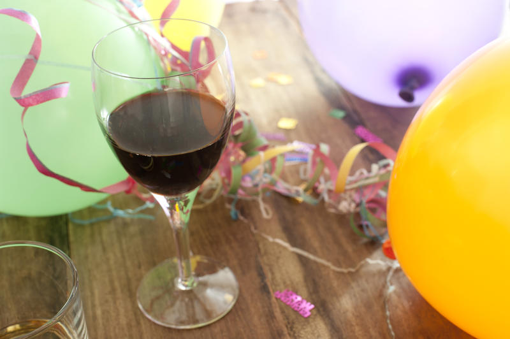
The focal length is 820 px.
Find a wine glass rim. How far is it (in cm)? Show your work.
Position in the image: (166, 76)
Edge pixels: (92, 56), (227, 43)
Span in pixels = sqrt((227 - 92)**2 + (56 - 43)**2) = 136 px
True span ~ 6.8 cm
Distance = focal length * true span / span in pixels = 820 * 6.8 / 136 = 41.0 cm
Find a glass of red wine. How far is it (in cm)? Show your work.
Position in the image: (171, 146)
Edge pixels: (155, 21), (191, 327)
Span in pixels = sqrt((191 - 155)**2 + (327 - 21)**2) = 308 px
True span ~ 15.9 cm
Distance = focal length * true span / span in pixels = 820 * 15.9 / 308 = 42.3 cm
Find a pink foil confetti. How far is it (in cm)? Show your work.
Position in the image: (295, 302)
Edge pixels: (276, 290), (310, 313)
Span in pixels = sqrt((310 - 276)**2 + (313 - 290)**2) = 41 px
True span ~ 2.4 cm
Distance = focal length * true span / span in pixels = 820 * 2.4 / 41 = 48.0 cm
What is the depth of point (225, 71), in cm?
42.0
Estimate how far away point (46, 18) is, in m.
0.458
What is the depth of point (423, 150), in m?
0.420
